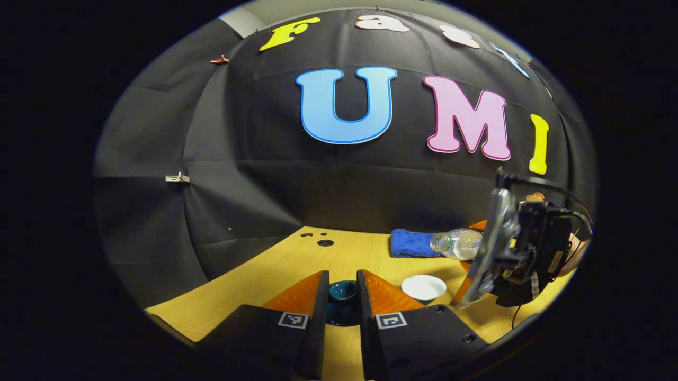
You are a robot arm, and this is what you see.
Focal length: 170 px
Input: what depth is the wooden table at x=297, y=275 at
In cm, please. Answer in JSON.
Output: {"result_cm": 32.4}
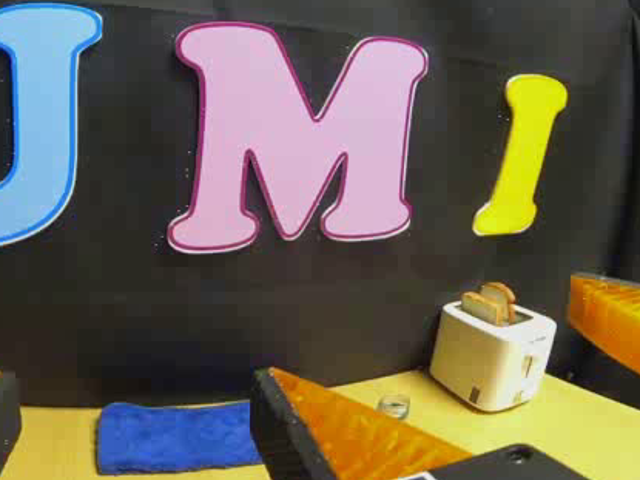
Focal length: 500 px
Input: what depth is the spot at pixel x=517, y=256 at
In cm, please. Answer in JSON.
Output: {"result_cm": 86.9}
